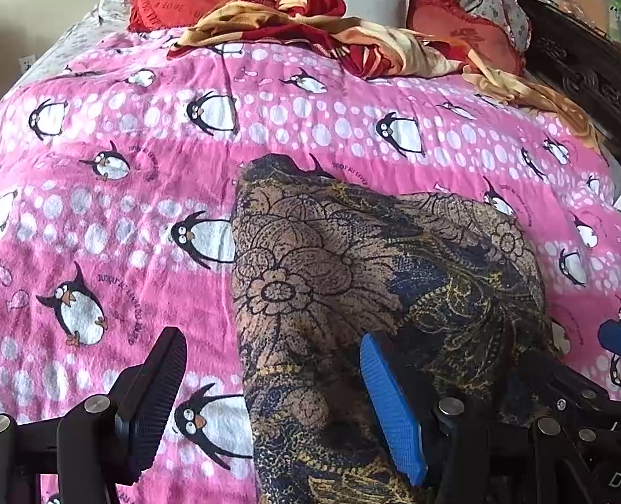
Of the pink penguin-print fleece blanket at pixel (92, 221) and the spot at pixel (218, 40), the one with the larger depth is the spot at pixel (218, 40).
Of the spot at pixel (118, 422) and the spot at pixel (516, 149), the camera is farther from the spot at pixel (516, 149).
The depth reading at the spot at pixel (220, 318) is 22 cm.
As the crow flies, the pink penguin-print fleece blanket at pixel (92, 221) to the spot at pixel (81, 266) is 4 cm.
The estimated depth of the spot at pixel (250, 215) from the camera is 22 cm.
